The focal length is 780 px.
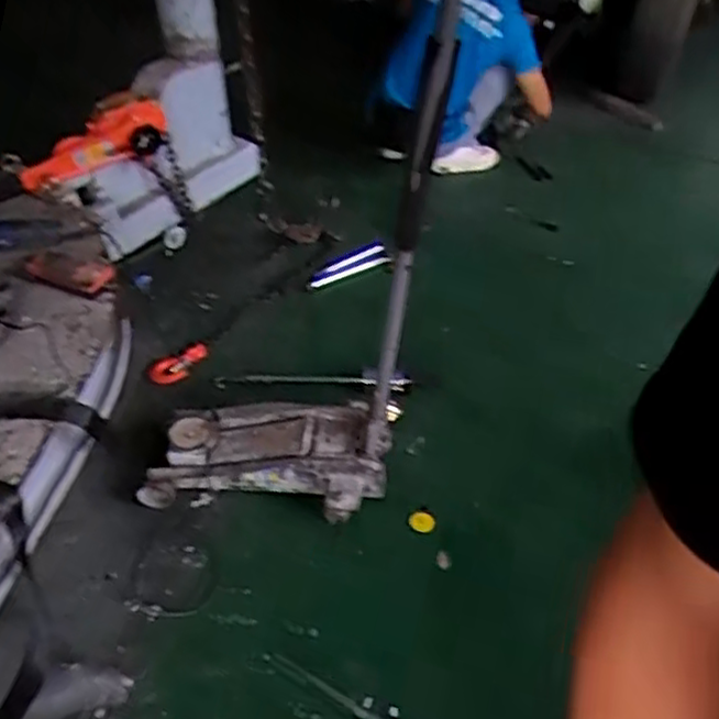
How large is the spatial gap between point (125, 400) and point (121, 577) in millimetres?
471

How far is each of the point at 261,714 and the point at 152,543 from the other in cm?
46.4

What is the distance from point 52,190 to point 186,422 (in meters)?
0.599

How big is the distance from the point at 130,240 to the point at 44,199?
293 mm

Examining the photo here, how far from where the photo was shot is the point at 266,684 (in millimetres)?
1445

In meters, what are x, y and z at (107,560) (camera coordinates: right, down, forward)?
(-0.531, 0.423, 1.657)

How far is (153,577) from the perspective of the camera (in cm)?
165.4

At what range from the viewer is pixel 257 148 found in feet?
7.385

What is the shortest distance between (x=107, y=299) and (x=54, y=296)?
98 millimetres

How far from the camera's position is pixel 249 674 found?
1.459m

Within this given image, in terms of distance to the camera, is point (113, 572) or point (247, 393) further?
point (247, 393)

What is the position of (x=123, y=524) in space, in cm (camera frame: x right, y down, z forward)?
(-51.2, 35.9, 170.6)

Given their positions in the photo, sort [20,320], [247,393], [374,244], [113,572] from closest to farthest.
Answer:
[20,320]
[113,572]
[247,393]
[374,244]

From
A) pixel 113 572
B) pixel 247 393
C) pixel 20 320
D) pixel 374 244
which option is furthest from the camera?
pixel 374 244

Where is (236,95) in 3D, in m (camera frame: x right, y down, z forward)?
(-0.332, -0.716, 2.123)

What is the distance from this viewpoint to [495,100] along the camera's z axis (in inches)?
106.73

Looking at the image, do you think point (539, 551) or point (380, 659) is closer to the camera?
point (380, 659)

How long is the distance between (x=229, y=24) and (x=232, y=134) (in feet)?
0.930

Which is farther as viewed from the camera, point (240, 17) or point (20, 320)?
point (240, 17)

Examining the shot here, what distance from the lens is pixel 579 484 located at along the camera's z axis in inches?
68.24

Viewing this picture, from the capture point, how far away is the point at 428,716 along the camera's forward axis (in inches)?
54.23

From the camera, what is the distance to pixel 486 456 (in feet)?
5.737

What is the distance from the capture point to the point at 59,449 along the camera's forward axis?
50.70 inches
